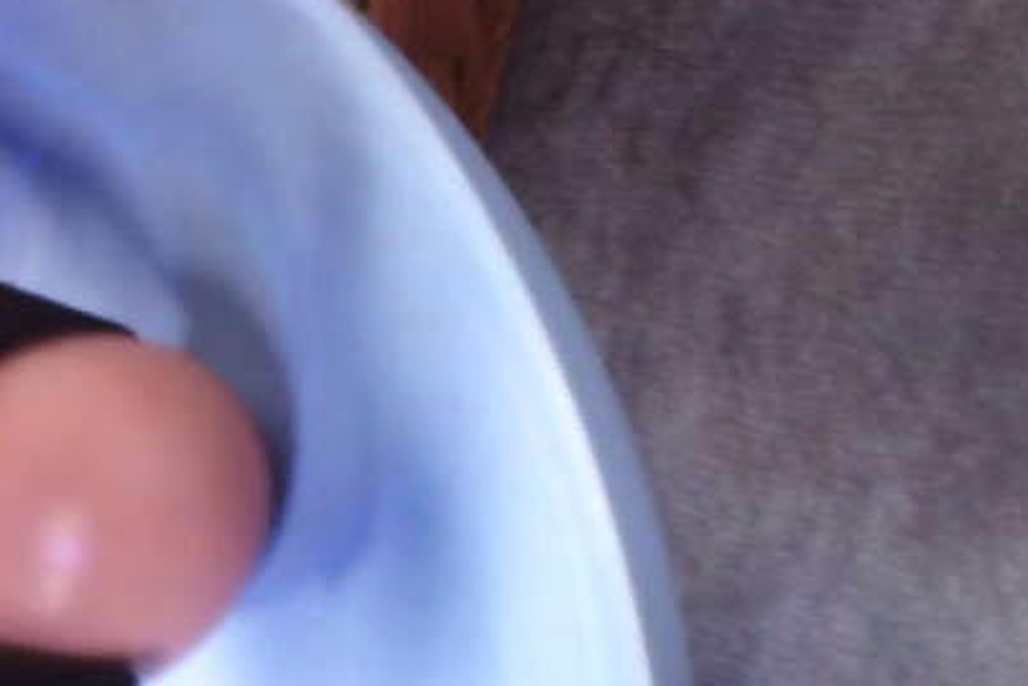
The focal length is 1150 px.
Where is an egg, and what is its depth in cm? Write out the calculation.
Pixel: (82, 513)
Endpoints: (76, 338), (85, 656)
Size in pixels = sqrt((85 - 76)**2 + (656 - 338)**2) = 318 px
Actual size ~ 4.3 cm
Distance = focal length * actual size / size in pixels = 1150 * 4.3 / 318 = 15.6 cm
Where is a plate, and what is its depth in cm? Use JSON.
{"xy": [110, 105], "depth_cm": 16.2}
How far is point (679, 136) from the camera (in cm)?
25.7
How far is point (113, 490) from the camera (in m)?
0.147
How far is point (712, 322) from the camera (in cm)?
25.0
